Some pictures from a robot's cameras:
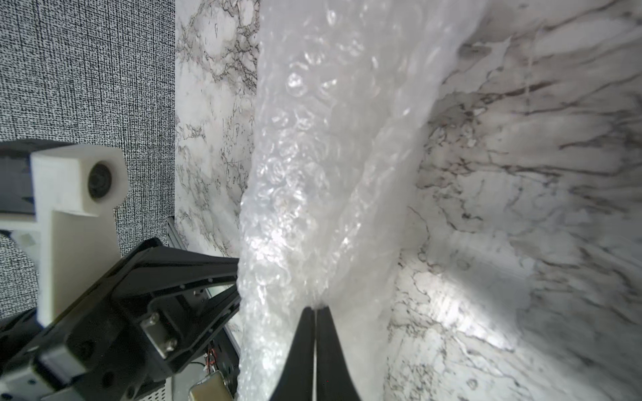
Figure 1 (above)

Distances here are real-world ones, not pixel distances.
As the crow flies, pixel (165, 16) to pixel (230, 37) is 35.6 cm.
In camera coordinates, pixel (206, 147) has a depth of 35.7 cm.
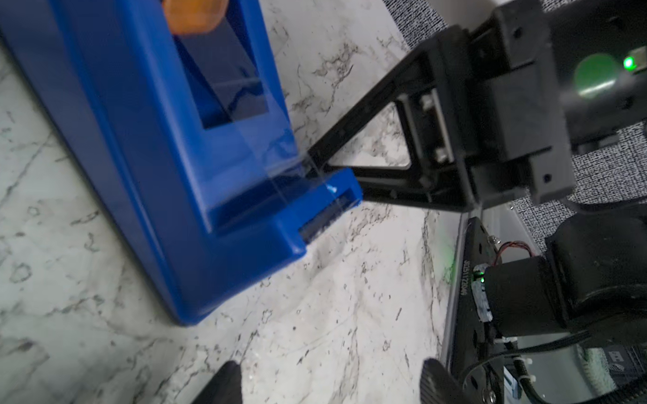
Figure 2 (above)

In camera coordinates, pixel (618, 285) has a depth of 20.0 cm.
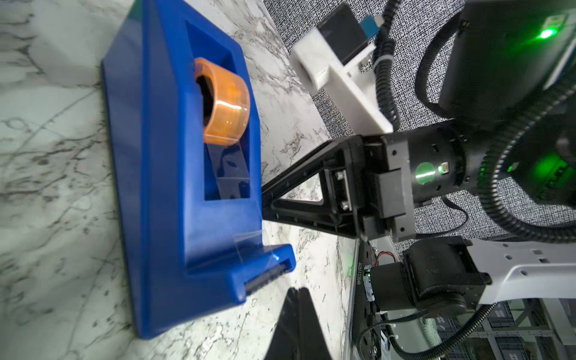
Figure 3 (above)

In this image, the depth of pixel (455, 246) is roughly 25.9 cm.
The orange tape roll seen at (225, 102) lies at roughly 8.5 cm from the camera.
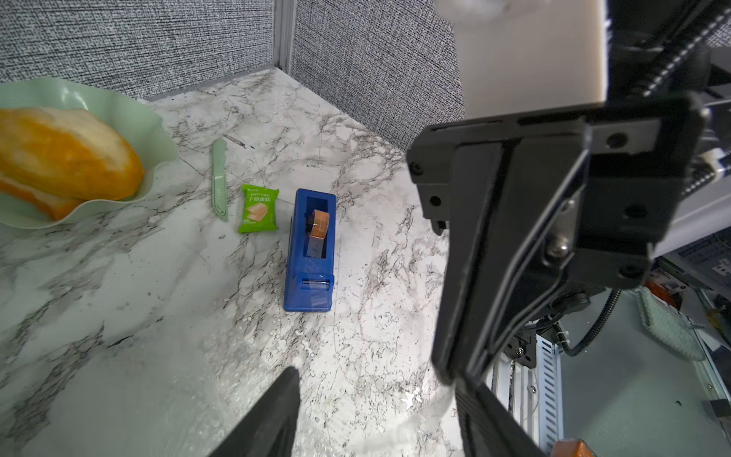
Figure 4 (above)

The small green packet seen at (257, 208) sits 37.5 cm from the camera.
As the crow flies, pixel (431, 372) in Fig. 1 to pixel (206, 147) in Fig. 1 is 36.8 cm.
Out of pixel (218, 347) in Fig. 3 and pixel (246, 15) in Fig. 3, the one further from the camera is pixel (246, 15) in Fig. 3.
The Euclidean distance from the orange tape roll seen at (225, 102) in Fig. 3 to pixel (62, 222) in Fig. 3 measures 8.7 cm.
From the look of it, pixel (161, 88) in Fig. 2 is 7.8 cm from the camera.
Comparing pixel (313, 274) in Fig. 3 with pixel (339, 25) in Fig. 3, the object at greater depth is pixel (313, 274) in Fig. 3.
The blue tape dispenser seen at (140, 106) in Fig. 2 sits 8.1 cm from the camera.
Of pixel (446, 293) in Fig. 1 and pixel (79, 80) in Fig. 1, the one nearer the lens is pixel (446, 293) in Fig. 1.
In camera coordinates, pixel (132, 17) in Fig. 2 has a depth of 7.4 cm.
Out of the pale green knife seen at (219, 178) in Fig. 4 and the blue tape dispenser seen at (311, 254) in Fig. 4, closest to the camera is the blue tape dispenser.
